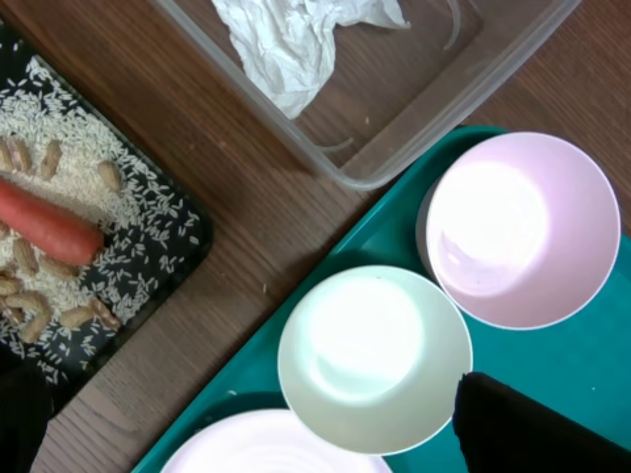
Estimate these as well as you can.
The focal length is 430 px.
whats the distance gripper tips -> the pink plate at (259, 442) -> ~23.9 cm
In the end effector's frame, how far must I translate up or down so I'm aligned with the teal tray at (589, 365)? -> 14.7 cm down
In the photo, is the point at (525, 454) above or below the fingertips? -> below
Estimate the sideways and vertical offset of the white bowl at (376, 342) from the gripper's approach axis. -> 8.5 cm to the right / 12.3 cm down
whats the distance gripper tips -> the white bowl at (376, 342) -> ~22.1 cm
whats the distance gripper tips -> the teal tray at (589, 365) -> ~33.0 cm
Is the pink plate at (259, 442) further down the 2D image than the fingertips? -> yes
